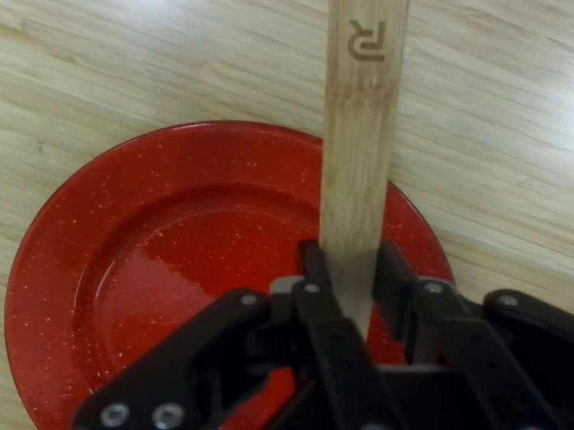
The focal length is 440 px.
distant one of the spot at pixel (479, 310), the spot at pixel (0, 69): the spot at pixel (0, 69)
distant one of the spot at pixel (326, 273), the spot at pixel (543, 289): the spot at pixel (543, 289)
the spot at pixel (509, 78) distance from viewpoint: 23.4 centimeters
